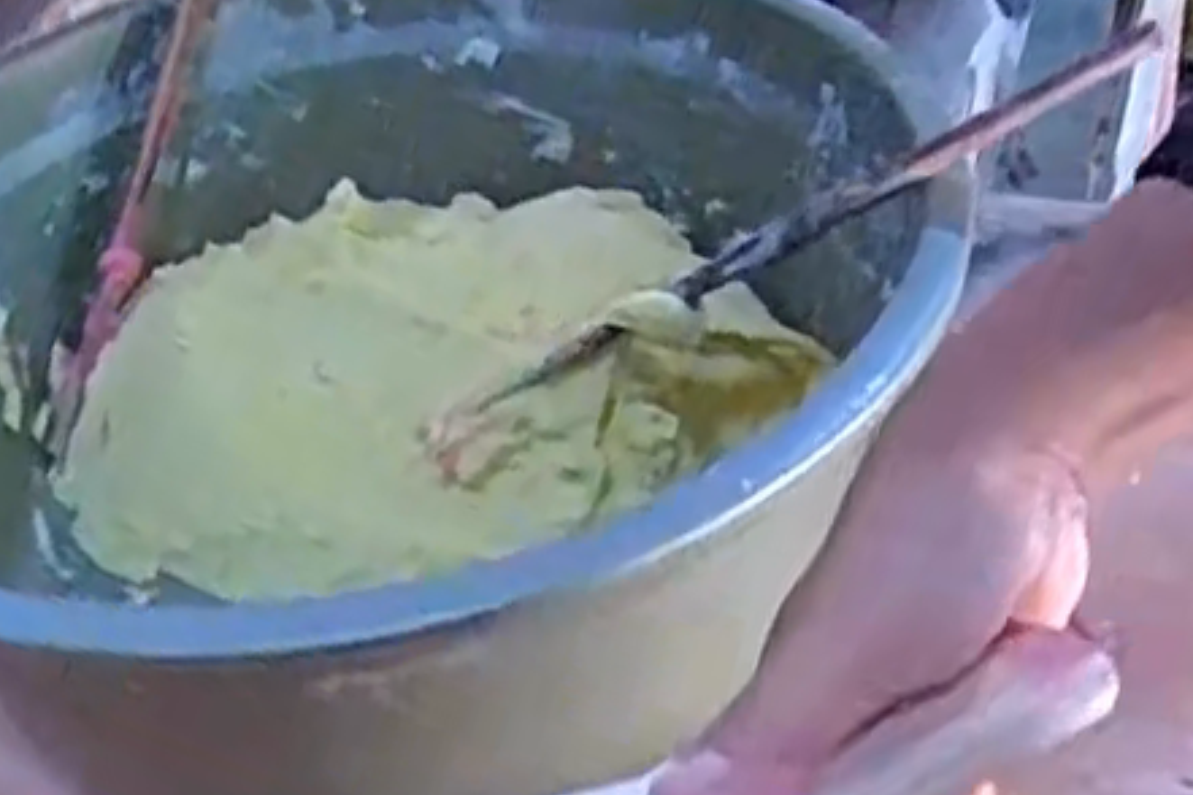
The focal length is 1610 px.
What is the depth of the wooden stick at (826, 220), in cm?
53.7
